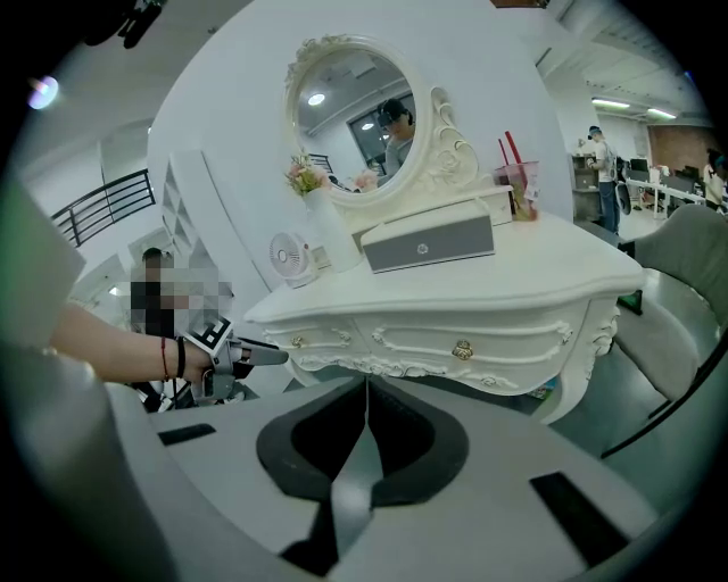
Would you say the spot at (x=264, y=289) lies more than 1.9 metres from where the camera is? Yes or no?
No.
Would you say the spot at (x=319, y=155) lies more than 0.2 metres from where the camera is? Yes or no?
Yes.
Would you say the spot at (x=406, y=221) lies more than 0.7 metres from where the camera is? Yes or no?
No.
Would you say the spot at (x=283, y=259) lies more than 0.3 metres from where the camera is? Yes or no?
Yes.
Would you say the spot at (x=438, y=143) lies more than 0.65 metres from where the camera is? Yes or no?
No.
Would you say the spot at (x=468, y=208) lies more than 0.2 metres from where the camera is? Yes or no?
Yes.
